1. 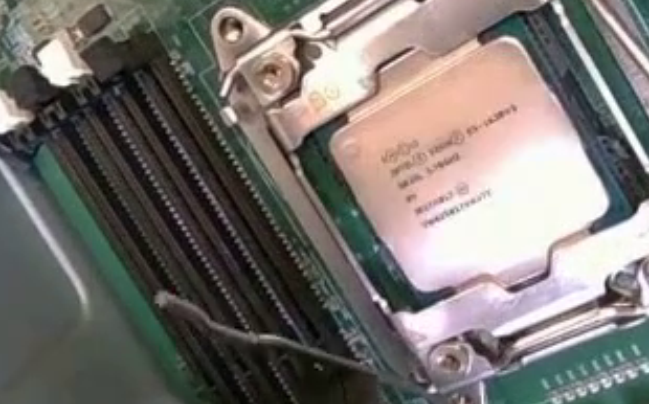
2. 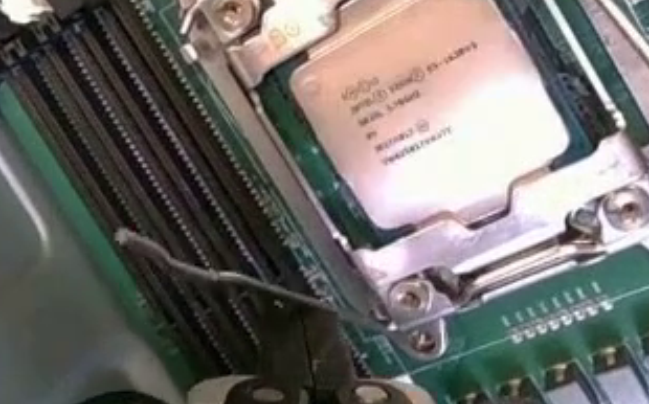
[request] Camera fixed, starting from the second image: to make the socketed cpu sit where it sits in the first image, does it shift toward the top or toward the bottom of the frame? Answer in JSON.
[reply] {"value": "toward the bottom"}
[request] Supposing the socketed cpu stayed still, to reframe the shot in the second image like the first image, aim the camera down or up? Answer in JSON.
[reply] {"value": "up"}
